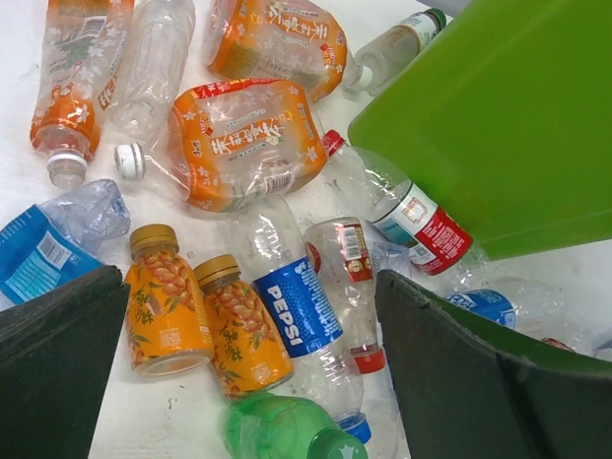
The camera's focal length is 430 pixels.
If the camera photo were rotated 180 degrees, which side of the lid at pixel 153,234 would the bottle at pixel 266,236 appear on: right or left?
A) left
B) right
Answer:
A) left
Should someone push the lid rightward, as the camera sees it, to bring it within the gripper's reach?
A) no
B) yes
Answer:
B) yes
